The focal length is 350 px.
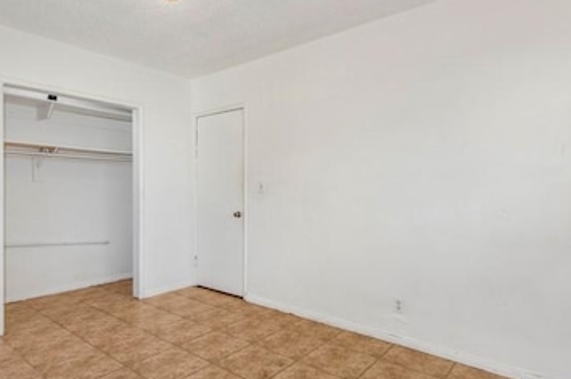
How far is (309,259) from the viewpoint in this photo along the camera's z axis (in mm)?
3539

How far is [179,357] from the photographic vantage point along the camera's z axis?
8.28 ft

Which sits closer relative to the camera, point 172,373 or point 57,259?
point 172,373

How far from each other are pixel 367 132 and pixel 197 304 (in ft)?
8.28

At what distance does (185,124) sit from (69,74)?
4.82 ft

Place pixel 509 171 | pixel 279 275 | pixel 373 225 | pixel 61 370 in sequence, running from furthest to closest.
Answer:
pixel 279 275 → pixel 373 225 → pixel 509 171 → pixel 61 370

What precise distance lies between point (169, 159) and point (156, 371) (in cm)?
266

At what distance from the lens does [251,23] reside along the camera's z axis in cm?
321

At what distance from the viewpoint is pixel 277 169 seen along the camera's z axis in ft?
12.5

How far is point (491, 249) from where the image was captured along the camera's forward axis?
271 centimetres

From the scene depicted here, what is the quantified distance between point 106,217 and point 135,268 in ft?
4.01

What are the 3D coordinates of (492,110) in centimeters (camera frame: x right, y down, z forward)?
(141, -52, 277)

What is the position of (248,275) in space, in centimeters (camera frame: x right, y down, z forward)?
(-47, 104, 400)

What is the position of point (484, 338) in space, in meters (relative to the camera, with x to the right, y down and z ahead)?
(1.42, 1.11, 2.68)

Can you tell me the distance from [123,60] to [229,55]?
1177mm

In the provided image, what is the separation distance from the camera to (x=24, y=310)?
333cm

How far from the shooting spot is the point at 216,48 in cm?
370

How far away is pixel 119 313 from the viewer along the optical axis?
3.37m

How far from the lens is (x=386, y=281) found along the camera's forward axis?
10.2 ft

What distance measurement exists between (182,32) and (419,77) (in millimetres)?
2065

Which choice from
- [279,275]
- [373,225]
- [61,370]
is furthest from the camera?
[279,275]

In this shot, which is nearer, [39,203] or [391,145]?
[391,145]

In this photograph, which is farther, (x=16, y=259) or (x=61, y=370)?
(x=16, y=259)
